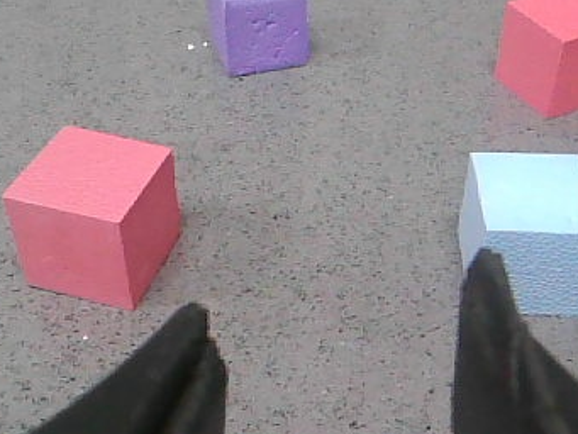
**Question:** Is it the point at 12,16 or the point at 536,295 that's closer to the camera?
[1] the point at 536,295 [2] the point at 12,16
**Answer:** [1] the point at 536,295

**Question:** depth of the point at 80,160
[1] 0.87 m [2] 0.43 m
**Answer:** [2] 0.43 m

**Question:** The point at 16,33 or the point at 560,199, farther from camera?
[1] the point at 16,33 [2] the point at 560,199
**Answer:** [1] the point at 16,33

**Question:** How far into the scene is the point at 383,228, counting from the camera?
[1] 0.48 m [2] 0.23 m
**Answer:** [1] 0.48 m

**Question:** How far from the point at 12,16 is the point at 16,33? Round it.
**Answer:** 0.03 m.

